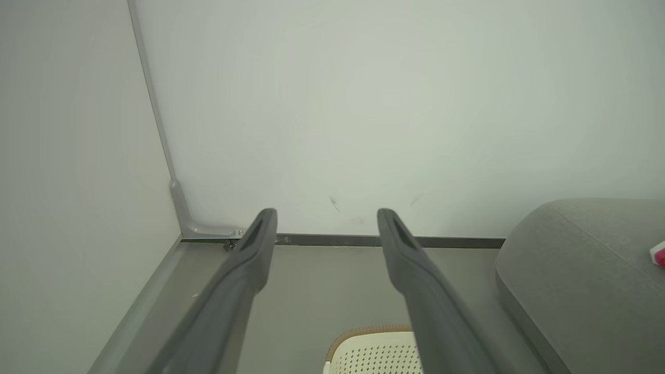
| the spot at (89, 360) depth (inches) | 18 |
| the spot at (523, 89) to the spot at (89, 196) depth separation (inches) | 8 |
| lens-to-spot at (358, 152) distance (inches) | 30 |
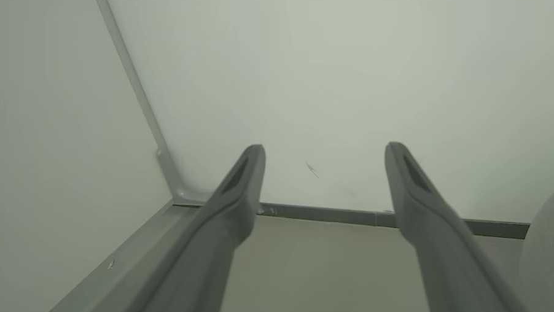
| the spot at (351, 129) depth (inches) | 29 |
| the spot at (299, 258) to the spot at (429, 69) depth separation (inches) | 9 |
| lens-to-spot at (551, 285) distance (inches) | 13 |
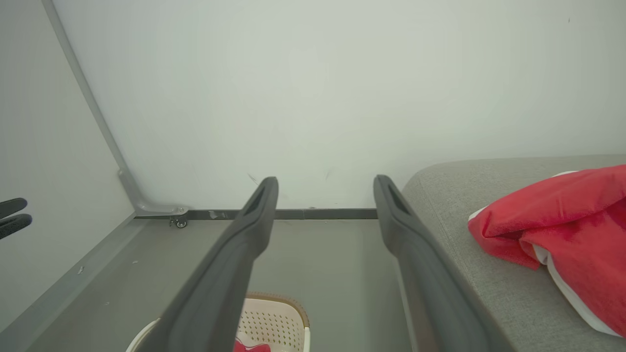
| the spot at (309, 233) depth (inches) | 35 |
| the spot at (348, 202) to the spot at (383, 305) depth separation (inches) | 10 |
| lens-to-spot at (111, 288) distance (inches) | 30 |
